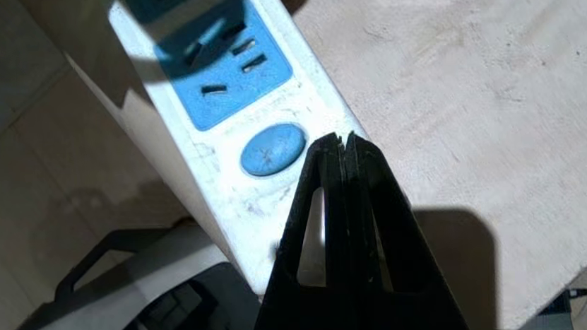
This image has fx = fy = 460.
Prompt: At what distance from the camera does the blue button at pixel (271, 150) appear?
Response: Roughly 0.12 metres from the viewpoint.

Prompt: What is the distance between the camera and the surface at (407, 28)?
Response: Close to 0.13 metres.

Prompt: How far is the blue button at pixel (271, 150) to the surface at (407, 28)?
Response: About 0.05 metres apart.

